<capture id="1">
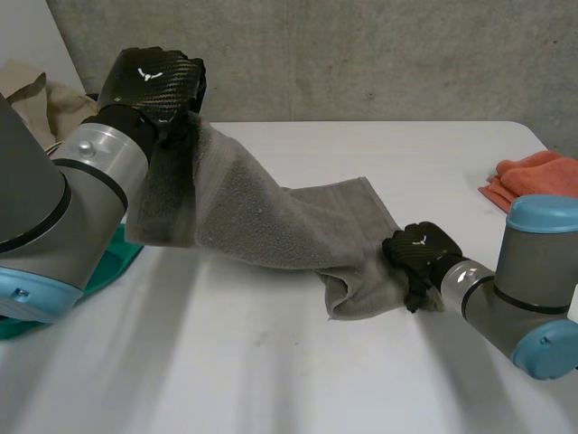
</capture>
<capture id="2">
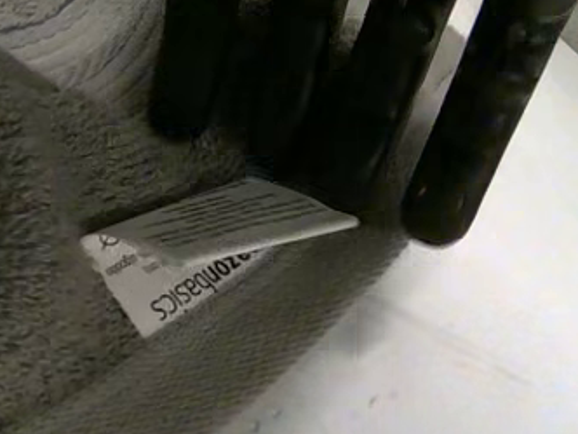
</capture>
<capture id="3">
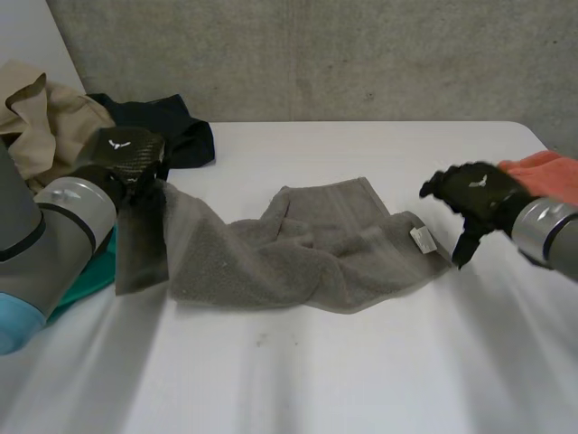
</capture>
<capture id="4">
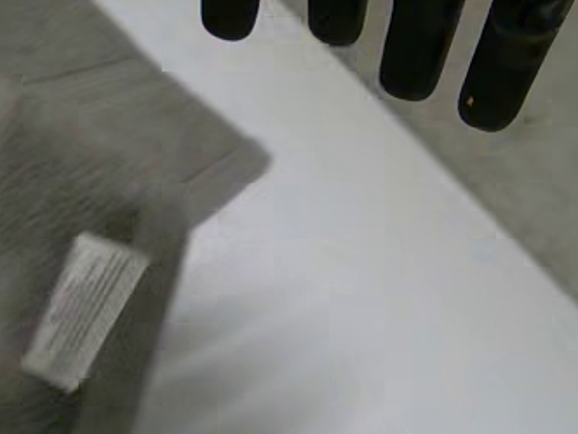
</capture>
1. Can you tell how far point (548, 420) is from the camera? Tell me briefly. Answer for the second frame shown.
Estimated at 7.1 in.
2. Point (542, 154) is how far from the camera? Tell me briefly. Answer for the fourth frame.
Roughly 24.3 in.
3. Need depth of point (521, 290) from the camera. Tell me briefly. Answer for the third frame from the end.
Maybe 8.8 in.
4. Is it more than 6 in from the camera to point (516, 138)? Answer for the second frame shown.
yep
